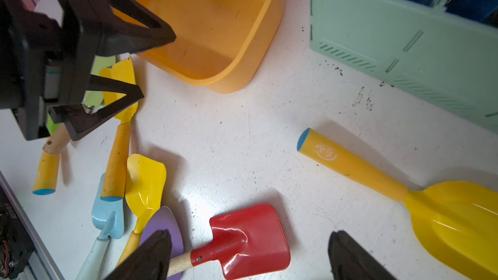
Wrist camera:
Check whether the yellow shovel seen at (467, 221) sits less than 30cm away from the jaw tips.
Yes.
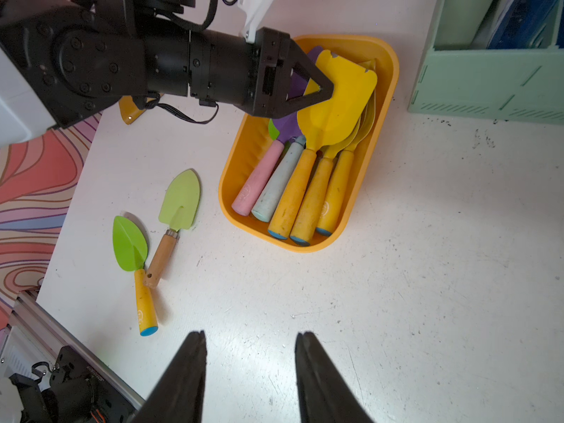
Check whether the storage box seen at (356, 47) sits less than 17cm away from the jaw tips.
No.
